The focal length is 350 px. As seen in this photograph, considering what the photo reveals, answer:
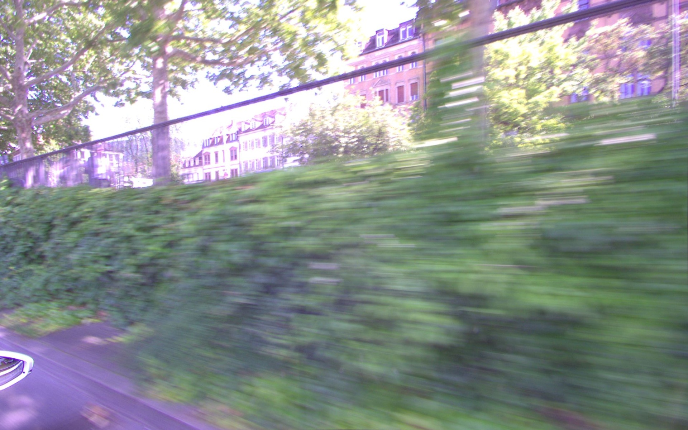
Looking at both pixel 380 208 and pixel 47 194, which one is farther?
pixel 47 194

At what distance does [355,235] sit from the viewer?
7.67ft

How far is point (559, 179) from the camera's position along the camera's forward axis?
2.12 meters

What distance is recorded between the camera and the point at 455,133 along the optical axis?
2.64 metres

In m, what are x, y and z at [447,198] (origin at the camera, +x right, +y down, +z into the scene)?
(0.62, -0.13, 2.13)

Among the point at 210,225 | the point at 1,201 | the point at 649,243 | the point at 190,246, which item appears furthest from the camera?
the point at 1,201

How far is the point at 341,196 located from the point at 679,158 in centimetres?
195

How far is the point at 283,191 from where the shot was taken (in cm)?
302

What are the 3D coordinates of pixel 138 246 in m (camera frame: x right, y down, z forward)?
(-2.37, 0.27, 4.03)

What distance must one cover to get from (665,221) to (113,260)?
5269 mm

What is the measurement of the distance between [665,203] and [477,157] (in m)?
0.93

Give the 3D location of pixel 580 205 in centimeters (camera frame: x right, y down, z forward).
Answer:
(135, -9, 200)

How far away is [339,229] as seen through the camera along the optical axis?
2.48 metres

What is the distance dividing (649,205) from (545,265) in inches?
22.2

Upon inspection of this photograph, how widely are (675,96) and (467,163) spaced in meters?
1.22

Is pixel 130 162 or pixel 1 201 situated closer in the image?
pixel 130 162

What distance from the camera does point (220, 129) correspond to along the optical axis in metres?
4.17

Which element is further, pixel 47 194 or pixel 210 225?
pixel 47 194

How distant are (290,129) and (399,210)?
76.9 inches

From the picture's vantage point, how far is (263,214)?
289 centimetres

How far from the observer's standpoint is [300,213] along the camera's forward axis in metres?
2.86

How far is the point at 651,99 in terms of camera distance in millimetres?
2203

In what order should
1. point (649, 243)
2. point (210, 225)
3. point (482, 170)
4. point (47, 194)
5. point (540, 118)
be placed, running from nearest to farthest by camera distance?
point (649, 243), point (482, 170), point (540, 118), point (210, 225), point (47, 194)
